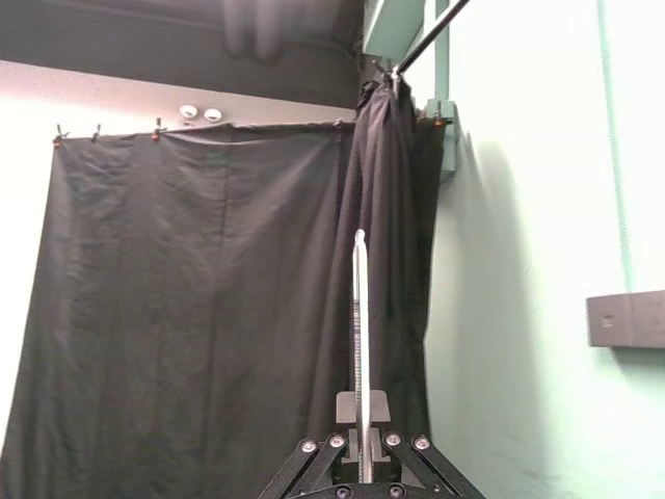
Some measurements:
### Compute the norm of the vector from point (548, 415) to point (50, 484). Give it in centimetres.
Straight line: 144.3 cm.

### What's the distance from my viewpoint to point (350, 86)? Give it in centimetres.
Around 306.2 cm.

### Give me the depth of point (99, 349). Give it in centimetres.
Roughly 133.6 cm from the viewpoint.

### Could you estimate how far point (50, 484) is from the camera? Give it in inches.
The depth is 49.6 in.

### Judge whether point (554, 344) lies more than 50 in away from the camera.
no

